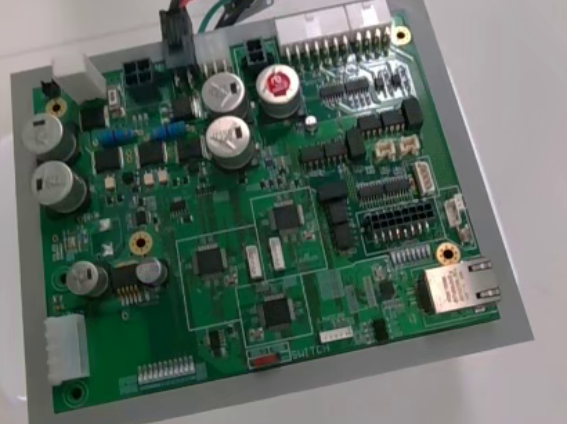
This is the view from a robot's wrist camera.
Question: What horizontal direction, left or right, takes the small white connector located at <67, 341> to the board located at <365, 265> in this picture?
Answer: Right.

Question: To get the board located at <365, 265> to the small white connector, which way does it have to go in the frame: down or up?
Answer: Down.

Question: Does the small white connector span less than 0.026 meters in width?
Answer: Yes.

